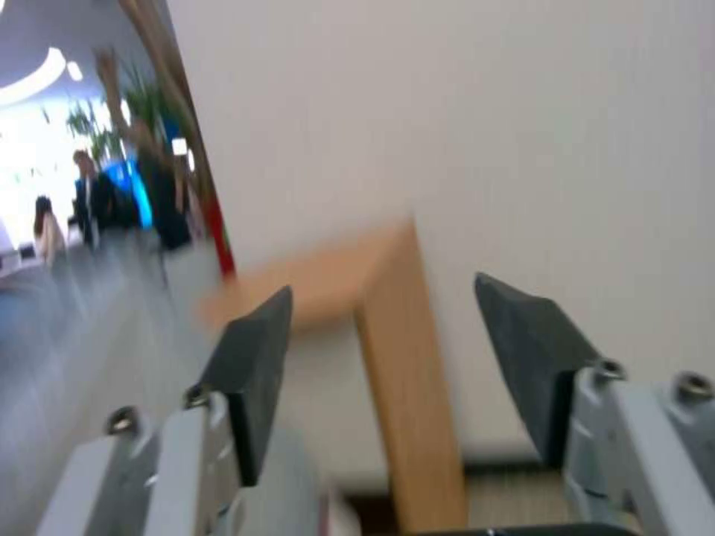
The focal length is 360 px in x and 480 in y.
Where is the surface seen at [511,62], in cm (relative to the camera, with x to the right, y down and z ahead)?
(26.9, -26.9, 62.2)

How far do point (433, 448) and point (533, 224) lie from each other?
14.04 inches

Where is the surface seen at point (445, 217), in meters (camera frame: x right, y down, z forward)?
(0.173, -0.075, 0.707)

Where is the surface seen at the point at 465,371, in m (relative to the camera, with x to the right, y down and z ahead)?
(0.230, 0.163, 0.763)

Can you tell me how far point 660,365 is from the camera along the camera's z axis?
659 mm

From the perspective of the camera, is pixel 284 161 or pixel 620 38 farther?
pixel 284 161

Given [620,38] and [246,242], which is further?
[246,242]

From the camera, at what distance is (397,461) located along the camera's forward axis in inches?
16.23

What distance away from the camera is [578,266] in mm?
660

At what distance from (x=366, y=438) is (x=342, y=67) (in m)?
0.524

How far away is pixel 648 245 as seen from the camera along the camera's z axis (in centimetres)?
62.3

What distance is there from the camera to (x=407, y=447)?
44.9 centimetres

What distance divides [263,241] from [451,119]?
1.478 ft

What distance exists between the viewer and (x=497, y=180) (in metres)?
0.667

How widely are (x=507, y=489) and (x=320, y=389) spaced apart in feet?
1.779

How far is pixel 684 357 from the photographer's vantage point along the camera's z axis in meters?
0.646

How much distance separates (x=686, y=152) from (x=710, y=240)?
0.121 metres

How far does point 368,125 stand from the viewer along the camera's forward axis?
2.330 ft

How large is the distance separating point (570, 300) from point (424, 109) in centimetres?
38.4

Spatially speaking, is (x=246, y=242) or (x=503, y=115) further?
(x=246, y=242)

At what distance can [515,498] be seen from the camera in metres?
0.723
